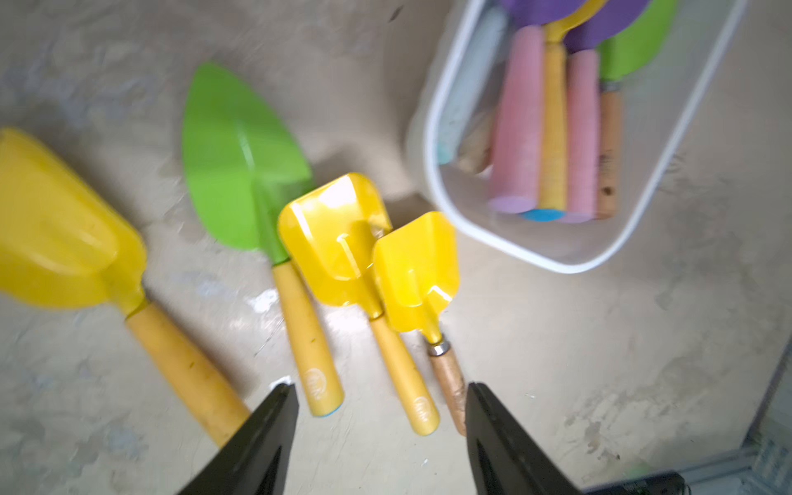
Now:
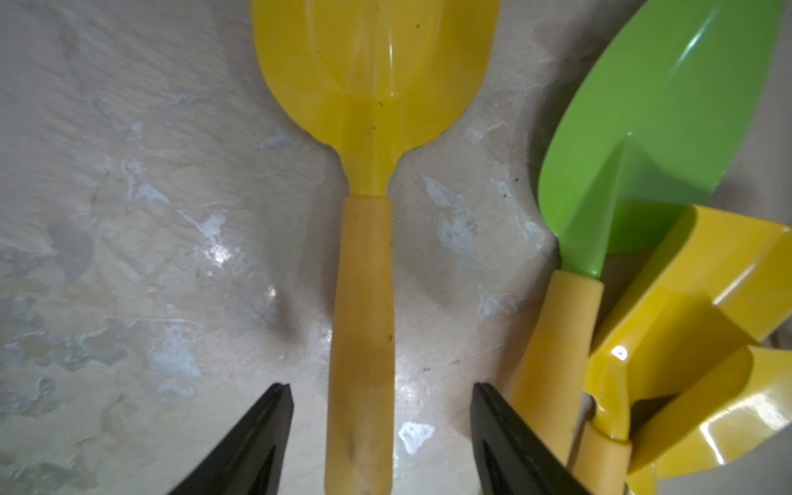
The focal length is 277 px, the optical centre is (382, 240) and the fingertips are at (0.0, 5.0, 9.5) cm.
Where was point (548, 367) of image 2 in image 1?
[288, 319]
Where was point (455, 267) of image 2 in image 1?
[223, 300]
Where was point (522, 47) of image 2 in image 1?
[157, 187]
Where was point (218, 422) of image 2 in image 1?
[172, 450]
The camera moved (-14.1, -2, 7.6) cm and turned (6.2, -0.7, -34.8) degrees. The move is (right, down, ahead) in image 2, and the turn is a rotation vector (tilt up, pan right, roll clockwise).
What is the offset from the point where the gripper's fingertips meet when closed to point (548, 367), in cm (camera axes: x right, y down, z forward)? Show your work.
Match in image 1: (288, 319)
Lens distortion: small
Without the rotation = (288, 319) rotated by (-6.2, 0.7, 34.8) degrees = (252, 281)
Shift in x = 252 - 548 = -296 px
Pixels from centre = 252 - 382 = -130 px
Depth = (focal length * move right - pixels from centre * move ahead) / shift = (277 * (-14.1) - (-130) * 7.6) / (-296) = (-3905.7 - (-988)) / (-296) = -2917.7 / (-296) = 9.9 cm
Right of the camera: about 5.9 cm
Down from the camera: about 4.3 cm
From the fingertips = (right, down, depth) - fingertips = (5.9, 4.3, 9.9) - (0.0, 5.0, 9.5) = (5.9, -0.7, 0.4) cm
Between the fingers? no
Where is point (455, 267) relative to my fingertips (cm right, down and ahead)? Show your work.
Match in image 1: (223, 300)
Lens distortion: small
Without the rotation = (223, 300) rotated by (-6.2, 0.7, 34.8) degrees = (211, 228)
Shift in x = 211 - 455 = -244 px
Pixels from centre = 211 - 382 = -171 px
Depth = (focal length * move right - pixels from centre * move ahead) / shift = (277 * (-14.1) - (-171) * 7.6) / (-244) = (-3905.7 - (-1299.6)) / (-244) = -2606.1 / (-244) = 10.7 cm
Right of the camera = (x - centre x) * depth / focal length = (455 - 382) * 10.7 / 277 = 2.8 cm
Down from the camera = (y - centre y) * depth / focal length = (267 - 240) * 10.7 / 277 = 1.0 cm
From the fingertips = (right, down, depth) - fingertips = (2.8, 1.0, 10.7) - (0.0, 5.0, 9.5) = (2.8, -4.0, 1.2) cm
Between the fingers? no
